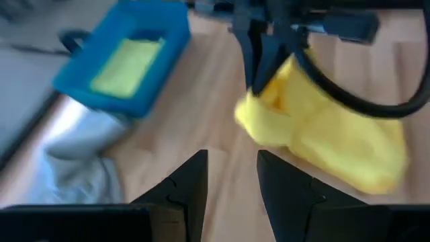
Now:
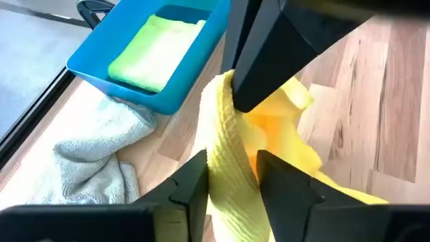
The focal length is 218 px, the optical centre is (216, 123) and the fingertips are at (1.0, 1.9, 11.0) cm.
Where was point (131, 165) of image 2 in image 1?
[111, 159]
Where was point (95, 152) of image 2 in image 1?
[82, 151]
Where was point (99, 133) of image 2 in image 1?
[84, 136]
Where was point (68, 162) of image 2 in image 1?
[59, 161]
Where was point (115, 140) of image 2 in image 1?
[98, 140]
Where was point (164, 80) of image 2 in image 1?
[135, 88]
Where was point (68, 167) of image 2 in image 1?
[59, 165]
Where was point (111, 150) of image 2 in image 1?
[95, 149]
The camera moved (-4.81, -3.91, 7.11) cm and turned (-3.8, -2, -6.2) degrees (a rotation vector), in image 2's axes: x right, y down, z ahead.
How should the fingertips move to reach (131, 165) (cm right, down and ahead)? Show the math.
Same point in image 1: (111, 159)
Lens distortion: small
Corrected for the turn = (111, 159) rotated by (3.8, 2, 6.2) degrees = (118, 133)
Parallax in y = 133 - 165 = -32 px
Pixels from centre = 133 - 123 = 10 px
Depth = (focal length * move down - pixels from centre * move ahead) / parallax = (218 * (-3.91) - 10 * 7.11) / (-32) = (-852.38 - 71.1) / (-32) = -923.48 / (-32) = 28.9 cm
Right of the camera ≈ -11.3 cm
Down from the camera ≈ 5.7 cm
From the fingertips = (right, down, depth) - fingertips = (-11.3, 5.7, 28.9) - (1.0, 1.9, 11.0) = (-12.3, 3.8, 17.9) cm
Between the fingers? no
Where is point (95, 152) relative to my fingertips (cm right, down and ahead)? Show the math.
Same point in image 1: (82, 151)
Lens distortion: small
Corrected for the turn = (82, 151) rotated by (3.8, 2, 6.2) degrees = (91, 122)
Parallax in y = 122 - 152 = -30 px
Pixels from centre = 122 - 123 = -1 px
Depth = (focal length * move down - pixels from centre * move ahead) / parallax = (218 * (-3.91) - (-1) * 7.11) / (-30) = (-852.38 - (-7.11)) / (-30) = -845.27 / (-30) = 28.2 cm
Right of the camera = (x - centre x) * depth / focal length = (95 - 216) * 28.2 / 218 = -15.7 cm
Down from the camera = (y - centre y) * depth / focal length = (152 - 123) * 28.2 / 218 = 3.8 cm
From the fingertips = (right, down, depth) - fingertips = (-15.7, 3.8, 28.2) - (1.0, 1.9, 11.0) = (-16.7, 1.9, 17.2) cm
Between the fingers? no
